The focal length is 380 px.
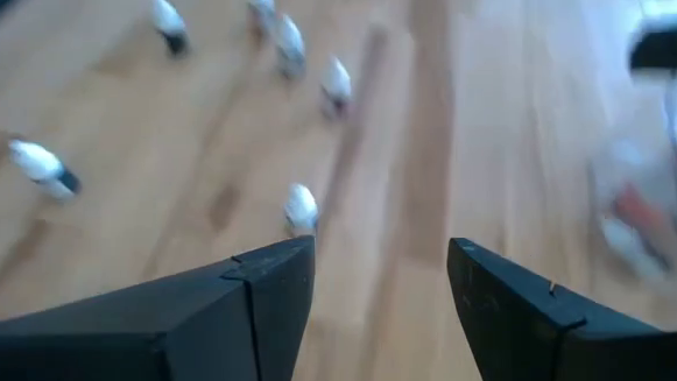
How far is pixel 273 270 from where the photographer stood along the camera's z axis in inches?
2.97

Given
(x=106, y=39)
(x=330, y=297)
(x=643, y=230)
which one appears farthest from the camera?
(x=106, y=39)

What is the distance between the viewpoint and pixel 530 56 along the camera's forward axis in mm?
360

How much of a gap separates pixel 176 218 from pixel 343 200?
0.112 m

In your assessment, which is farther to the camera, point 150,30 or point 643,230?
point 150,30

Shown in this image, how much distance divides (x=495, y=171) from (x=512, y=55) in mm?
145

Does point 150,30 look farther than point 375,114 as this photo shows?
Yes

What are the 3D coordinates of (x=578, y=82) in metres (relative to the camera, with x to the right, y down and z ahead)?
(0.228, -0.103, 0.346)

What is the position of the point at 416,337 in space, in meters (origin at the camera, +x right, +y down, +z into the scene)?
(0.047, 0.088, 0.224)

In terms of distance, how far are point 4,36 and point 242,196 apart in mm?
261

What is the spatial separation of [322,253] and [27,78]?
0.905 feet

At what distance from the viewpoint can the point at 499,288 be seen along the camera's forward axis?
2.96 inches

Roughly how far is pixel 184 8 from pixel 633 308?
43.9 centimetres

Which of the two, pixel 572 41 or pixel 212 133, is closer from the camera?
pixel 212 133

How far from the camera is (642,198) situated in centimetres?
28.4

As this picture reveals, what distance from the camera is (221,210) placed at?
258 millimetres

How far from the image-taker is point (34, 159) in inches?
8.87

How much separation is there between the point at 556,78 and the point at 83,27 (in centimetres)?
43.3

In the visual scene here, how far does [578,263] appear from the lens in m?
0.253

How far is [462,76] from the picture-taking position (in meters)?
0.339

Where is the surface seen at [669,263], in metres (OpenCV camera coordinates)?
(0.235, 0.052, 0.257)

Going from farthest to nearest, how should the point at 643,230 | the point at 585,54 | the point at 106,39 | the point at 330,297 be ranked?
the point at 585,54, the point at 106,39, the point at 643,230, the point at 330,297

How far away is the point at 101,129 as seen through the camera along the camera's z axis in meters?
0.284
